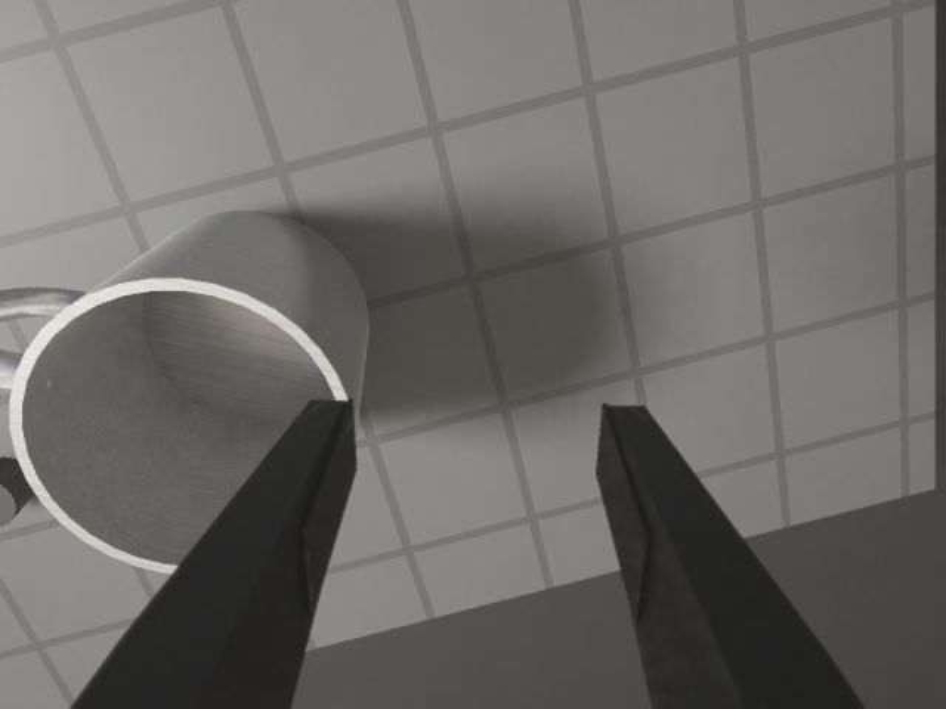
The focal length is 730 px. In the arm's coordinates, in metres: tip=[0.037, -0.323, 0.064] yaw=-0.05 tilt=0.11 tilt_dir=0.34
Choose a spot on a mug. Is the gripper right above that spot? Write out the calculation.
Mug: at (179, 377)
Going straight down, the gripper lands at: (437, 246)
Offset right in the picture ≈ -0.100 m
Offset up in the picture ≈ -0.049 m
Picture right, in the arm's axes = (cos(yaw), sin(yaw)) = (cos(-0.05), sin(-0.05)) = (0.999, -0.050)
Picture up, in the arm's axes = (-sin(yaw), cos(yaw)) = (0.050, 0.999)
Move = offset right * picture right + offset up * picture up = -0.100 * (0.999, -0.050) + (-0.049) * (0.050, 0.999) = (-0.102, -0.044) m
Goal = tip + move = (0.037, -0.323) + (-0.102, -0.044) = (-0.065, -0.367) m
Length of the move = sqrt((-0.102)^2 + (-0.044)^2) = 0.111 m
Lined up (within 0.02 m)? 0.111 >= 0.02, so no
